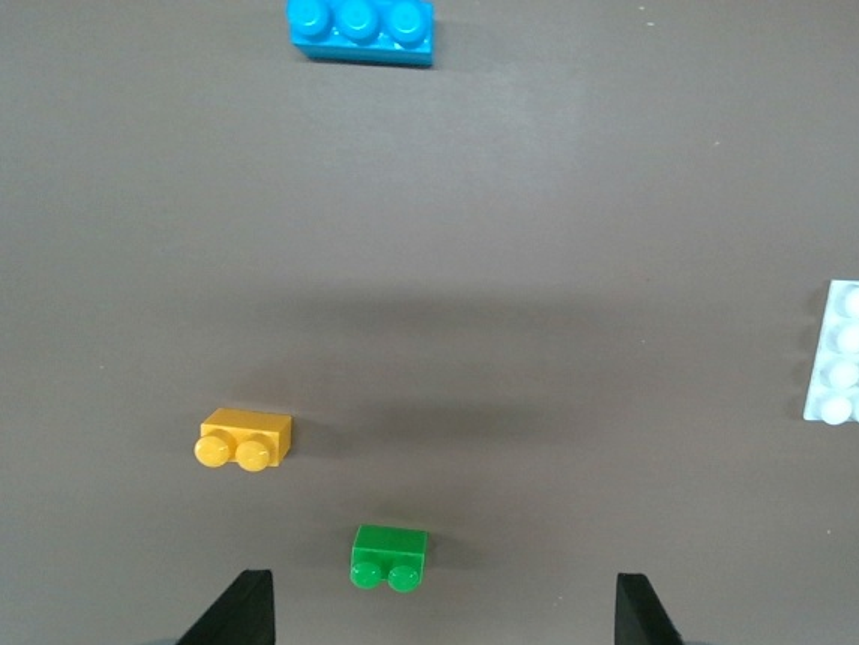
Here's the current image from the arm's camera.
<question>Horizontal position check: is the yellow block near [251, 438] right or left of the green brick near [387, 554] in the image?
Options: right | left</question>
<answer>left</answer>
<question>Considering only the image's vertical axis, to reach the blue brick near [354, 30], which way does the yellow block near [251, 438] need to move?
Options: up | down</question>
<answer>up</answer>
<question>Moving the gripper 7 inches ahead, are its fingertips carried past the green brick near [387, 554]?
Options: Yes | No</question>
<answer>No</answer>
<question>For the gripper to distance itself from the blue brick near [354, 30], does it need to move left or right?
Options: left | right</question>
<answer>right</answer>
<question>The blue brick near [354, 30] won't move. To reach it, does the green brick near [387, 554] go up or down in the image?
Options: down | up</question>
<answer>up</answer>
